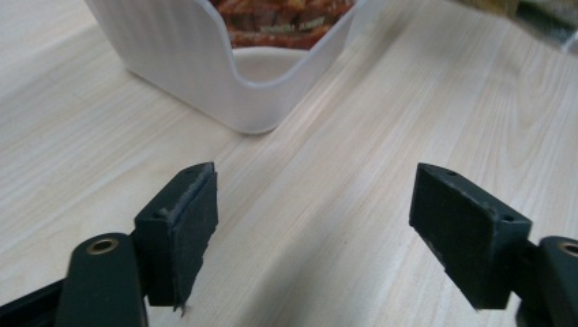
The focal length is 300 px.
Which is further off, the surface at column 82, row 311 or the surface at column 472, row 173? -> surface at column 472, row 173
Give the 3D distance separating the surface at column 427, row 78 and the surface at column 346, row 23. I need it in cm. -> 9.0
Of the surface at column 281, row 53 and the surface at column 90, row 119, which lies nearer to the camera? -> surface at column 90, row 119
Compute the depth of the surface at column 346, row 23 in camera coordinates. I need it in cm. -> 18.6
